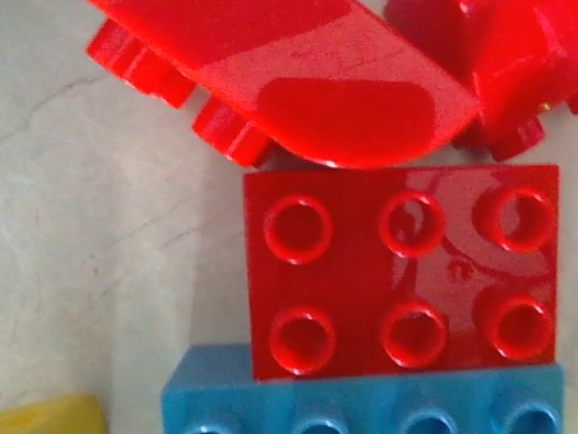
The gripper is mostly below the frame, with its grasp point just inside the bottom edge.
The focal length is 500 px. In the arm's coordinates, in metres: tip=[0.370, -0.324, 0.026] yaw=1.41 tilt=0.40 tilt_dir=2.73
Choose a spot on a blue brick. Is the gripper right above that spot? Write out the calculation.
Blue brick: at (363, 433)
Going straight down, the gripper lands at: (346, 418)
Gap right in the picture ≈ 0.001 m
Gap up in the picture ≈ 0.005 m (measured in the arm's xy plane; from this camera angle, the point appears below the landing spot)
Picture right, in the arm's axes = (cos(yaw), sin(yaw)) = (cos(1.41), sin(1.41)) = (0.160, 0.987)
Picture up, in the arm's axes = (-sin(yaw), cos(yaw)) = (-0.987, 0.160)
Move = gap right * picture right + gap up * picture up = 0.001 * (0.160, 0.987) + 0.005 * (-0.987, 0.160) = (-0.005, 0.002) m
Target = tip + move = (0.370, -0.324) + (-0.005, 0.002) = (0.365, -0.322) m
Length of the move = sqrt((-0.005)^2 + 0.002^2) = 0.005 m
Lined up (within 0.02 m)? 0.005 < 0.02, so yes
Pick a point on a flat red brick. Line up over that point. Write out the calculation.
Flat red brick: at (407, 272)
Going straight down, the gripper lands at: (346, 418)
Gap right in the picture ≈ 0.007 m
Gap up in the picture ≈ 0.030 m
Picture right, in the arm's axes = (cos(yaw), sin(yaw)) = (cos(1.41), sin(1.41)) = (0.160, 0.987)
Picture up, in the arm's axes = (-sin(yaw), cos(yaw)) = (-0.987, 0.160)
Move = gap right * picture right + gap up * picture up = 0.007 * (0.160, 0.987) + 0.030 * (-0.987, 0.160) = (-0.028, 0.012) m
Target = tip + move = (0.370, -0.324) + (-0.028, 0.012) = (0.342, -0.312) m
Length of the move = sqrt((-0.028)^2 + 0.012^2) = 0.030 m
Already lined up (within 0.02 m)? 0.030 >= 0.02, so no
